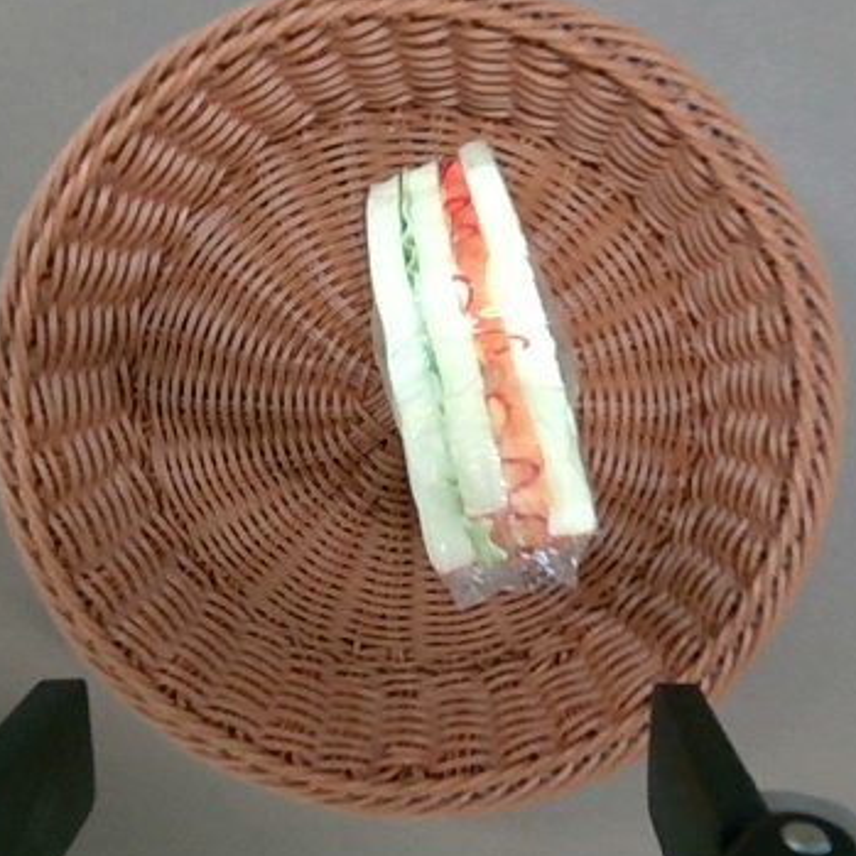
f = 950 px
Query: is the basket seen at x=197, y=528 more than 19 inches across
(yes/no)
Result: no
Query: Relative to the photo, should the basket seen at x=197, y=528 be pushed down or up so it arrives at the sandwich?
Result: up
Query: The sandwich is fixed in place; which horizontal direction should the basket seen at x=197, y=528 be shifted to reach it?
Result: right
